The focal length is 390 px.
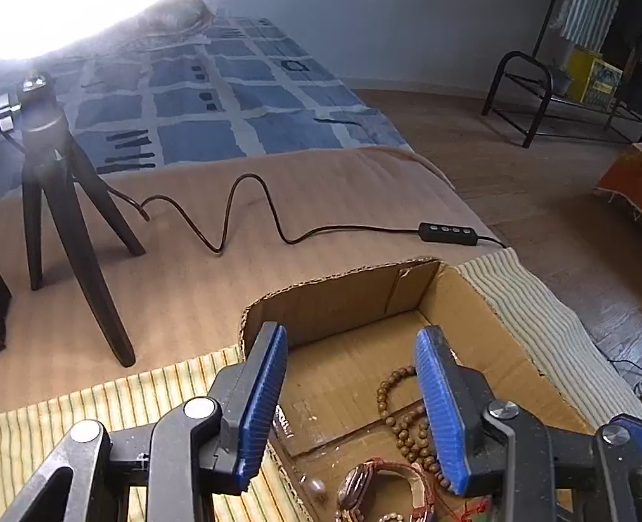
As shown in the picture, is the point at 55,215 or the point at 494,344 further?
the point at 494,344

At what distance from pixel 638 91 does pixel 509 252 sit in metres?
2.25

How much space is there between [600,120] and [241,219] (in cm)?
293.7

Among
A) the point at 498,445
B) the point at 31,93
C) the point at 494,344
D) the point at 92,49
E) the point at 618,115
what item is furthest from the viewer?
the point at 618,115

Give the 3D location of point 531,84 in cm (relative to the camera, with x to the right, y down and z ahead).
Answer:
(98.7, -82.8, 151.6)

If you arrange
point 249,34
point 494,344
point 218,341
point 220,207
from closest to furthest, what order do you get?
point 494,344
point 218,341
point 220,207
point 249,34

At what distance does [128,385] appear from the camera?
24.0 cm

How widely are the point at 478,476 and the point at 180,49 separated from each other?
3.324 ft

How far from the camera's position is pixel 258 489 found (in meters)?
0.21

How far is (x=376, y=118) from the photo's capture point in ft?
2.13

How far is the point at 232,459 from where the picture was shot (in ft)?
0.23

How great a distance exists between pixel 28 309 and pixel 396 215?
39.1 centimetres

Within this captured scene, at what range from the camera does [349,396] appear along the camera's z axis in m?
0.26

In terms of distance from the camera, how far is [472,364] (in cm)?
28.1

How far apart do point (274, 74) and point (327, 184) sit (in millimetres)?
456

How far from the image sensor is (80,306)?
28.5 cm

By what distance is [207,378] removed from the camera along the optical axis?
26.0cm

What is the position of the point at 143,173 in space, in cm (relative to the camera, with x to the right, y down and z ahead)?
(-21.1, -10.0, 42.1)

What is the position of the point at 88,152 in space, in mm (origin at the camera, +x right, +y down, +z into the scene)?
(-325, -143, 458)

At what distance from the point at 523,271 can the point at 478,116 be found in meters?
1.57

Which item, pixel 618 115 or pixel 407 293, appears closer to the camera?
pixel 407 293

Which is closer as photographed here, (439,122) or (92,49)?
(92,49)

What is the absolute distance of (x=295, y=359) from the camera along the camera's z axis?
0.28 m
